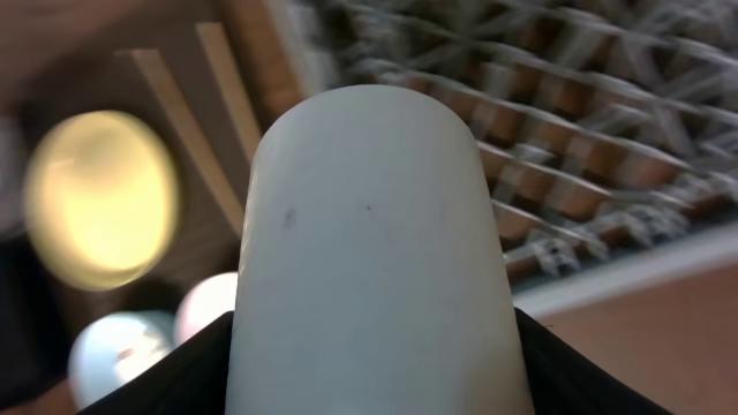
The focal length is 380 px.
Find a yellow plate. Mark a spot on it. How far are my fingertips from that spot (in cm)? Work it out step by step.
Where the fingertips would meet: at (364, 343), depth ≈ 9.5 cm
Yellow plate: at (100, 179), depth ≈ 40.7 cm
Forward = object depth - fingertip depth = 40.7 - 9.5 = 31.2 cm
Right of the fingertips ≈ -29.0 cm
Down from the fingertips ≈ -6.4 cm
Straight-line distance = √(forward² + right² + down²) = √(31.2² + (-29.0)² + (-6.4)²) = 43.1 cm
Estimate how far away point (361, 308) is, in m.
0.07
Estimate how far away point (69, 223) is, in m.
0.42
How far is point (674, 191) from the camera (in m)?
0.26
